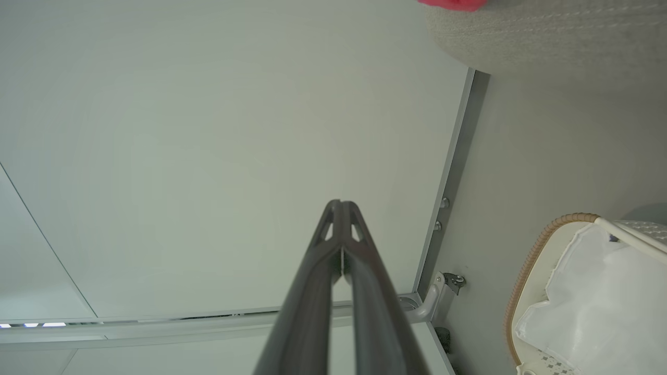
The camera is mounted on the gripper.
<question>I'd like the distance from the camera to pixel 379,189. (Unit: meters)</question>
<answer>Looks like 0.747m.</answer>
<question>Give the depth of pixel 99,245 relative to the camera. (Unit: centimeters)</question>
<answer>70.3cm or so.</answer>
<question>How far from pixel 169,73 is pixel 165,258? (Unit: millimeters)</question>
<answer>Straight line: 529mm.</answer>
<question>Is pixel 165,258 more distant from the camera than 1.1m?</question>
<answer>no</answer>
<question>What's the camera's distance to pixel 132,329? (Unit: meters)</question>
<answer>That's 0.795m.</answer>
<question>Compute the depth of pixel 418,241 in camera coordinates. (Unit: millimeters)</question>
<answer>864mm or so.</answer>
